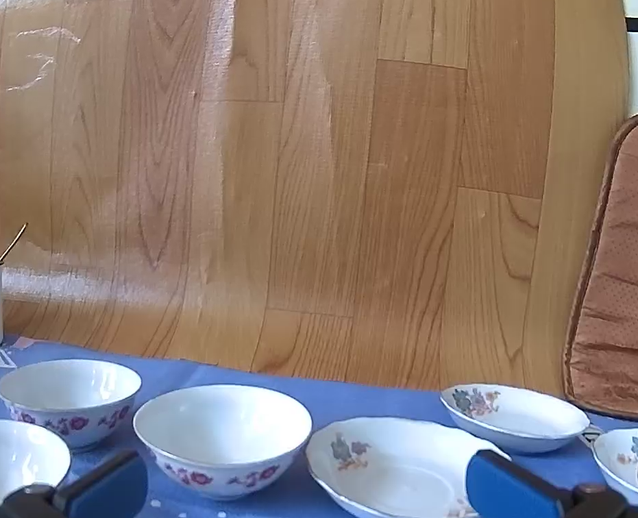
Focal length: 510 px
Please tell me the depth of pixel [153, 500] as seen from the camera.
22.5 cm from the camera.

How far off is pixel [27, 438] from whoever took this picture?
Pixel [27, 438] sits about 20.7 cm away.

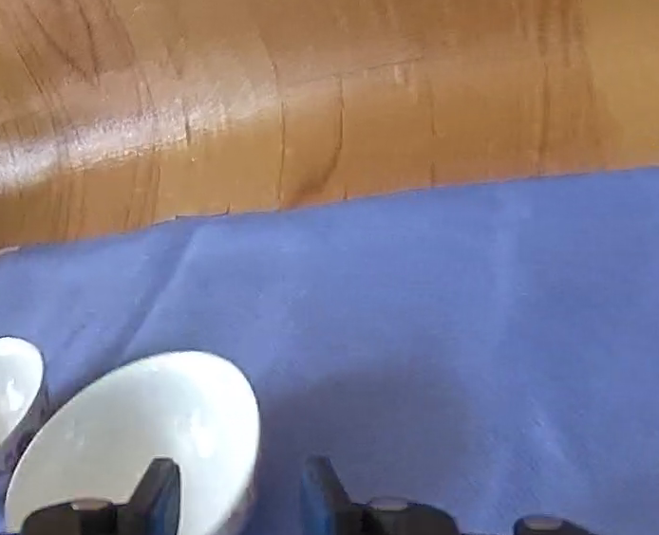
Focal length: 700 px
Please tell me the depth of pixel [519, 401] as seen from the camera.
22.9 cm from the camera.

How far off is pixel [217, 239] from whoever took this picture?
Pixel [217, 239] sits about 38.3 cm away.

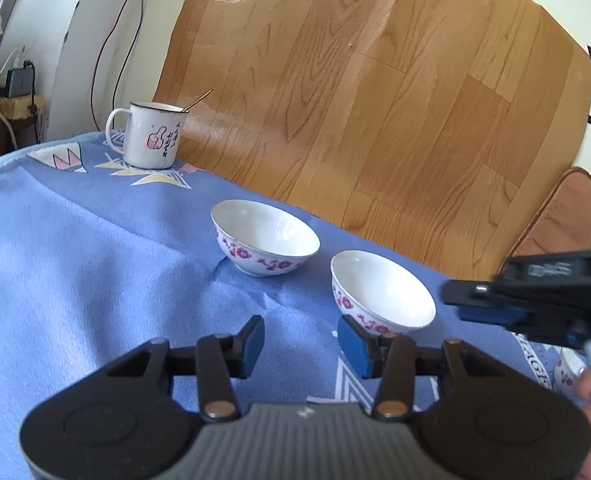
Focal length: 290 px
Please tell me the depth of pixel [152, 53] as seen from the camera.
42.8 cm from the camera.

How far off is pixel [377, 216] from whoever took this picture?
Pixel [377, 216] sits about 45.2 cm away.

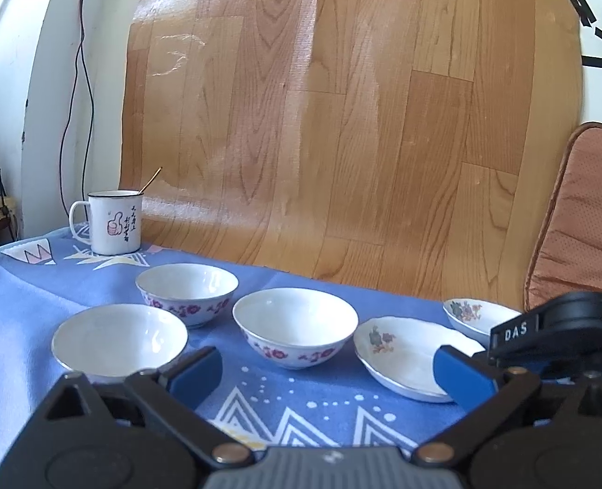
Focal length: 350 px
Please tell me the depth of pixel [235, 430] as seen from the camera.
17.2 cm from the camera.

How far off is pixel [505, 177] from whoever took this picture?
Pixel [505, 177] sits about 42.5 cm away.

